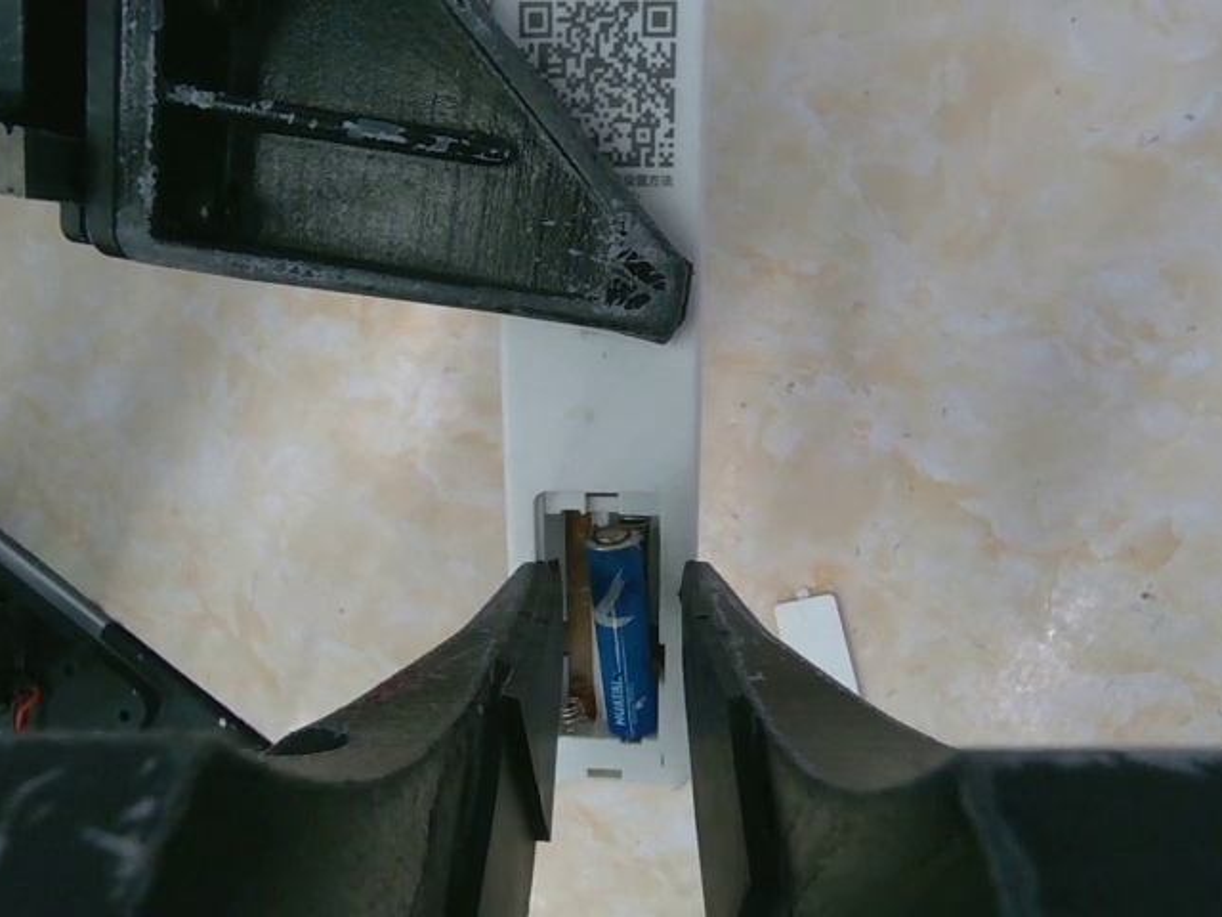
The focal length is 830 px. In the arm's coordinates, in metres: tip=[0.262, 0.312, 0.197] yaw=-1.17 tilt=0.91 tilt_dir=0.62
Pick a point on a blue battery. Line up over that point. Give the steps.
Blue battery: at (619, 587)
Where the gripper would land: (620, 577)
Error right in the image ≈ 0.000 m
Error up in the image ≈ -0.002 m
Image right, in the arm's axes = (cos(yaw), sin(yaw)) = (cos(-1.17), sin(-1.17)) = (0.390, -0.921)
Image up, in the arm's axes = (-sin(yaw), cos(yaw)) = (0.921, 0.390)
Move = error right · image right + error up · image up = 0.000 · (0.390, -0.921) + (-0.002) · (0.921, 0.390) = (-0.002, -0.001) m
Goal = tip + move = (0.262, 0.312) + (-0.002, -0.001) = (0.260, 0.311) m
Length of the move = √((-0.002)² + (-0.001)²) = 0.002 m
Lined up to begin with (within 0.02 m)? 0.002 < 0.02, so yes
